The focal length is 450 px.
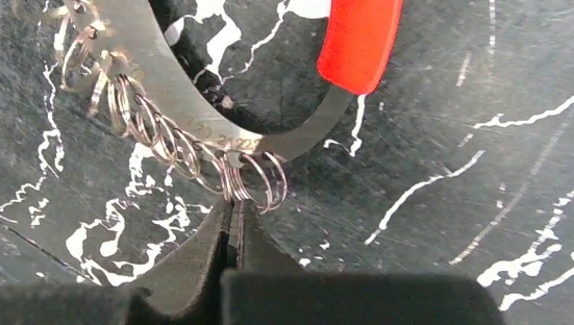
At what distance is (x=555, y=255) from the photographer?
0.150m

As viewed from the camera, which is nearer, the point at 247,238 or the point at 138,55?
the point at 247,238

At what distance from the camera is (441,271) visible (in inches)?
6.53

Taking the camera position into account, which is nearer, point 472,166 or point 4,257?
point 472,166

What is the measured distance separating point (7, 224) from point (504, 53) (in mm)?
233

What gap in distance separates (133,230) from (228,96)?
90mm

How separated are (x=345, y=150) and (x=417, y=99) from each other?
28 mm

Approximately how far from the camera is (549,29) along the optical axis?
0.364ft

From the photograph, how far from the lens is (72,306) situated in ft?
0.103

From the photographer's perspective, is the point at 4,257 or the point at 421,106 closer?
the point at 421,106

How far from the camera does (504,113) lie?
0.126 metres

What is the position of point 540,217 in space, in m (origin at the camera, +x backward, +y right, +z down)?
(-0.142, 0.077, 0.017)

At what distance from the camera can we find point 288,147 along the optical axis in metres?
0.149

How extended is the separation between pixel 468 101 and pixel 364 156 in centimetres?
3.5

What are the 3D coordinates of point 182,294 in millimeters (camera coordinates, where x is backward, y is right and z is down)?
(-72, -17, 21)

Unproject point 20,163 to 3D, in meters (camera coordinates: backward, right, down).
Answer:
(-0.191, -0.118, 0.000)

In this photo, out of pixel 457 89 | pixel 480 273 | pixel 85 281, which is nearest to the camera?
pixel 457 89

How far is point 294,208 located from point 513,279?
79 millimetres

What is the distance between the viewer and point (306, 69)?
0.433ft

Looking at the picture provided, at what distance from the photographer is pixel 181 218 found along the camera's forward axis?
0.185 metres

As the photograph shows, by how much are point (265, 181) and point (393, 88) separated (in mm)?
56

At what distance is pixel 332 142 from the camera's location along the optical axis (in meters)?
0.145

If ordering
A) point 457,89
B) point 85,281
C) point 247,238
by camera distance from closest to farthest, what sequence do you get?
point 247,238 < point 457,89 < point 85,281
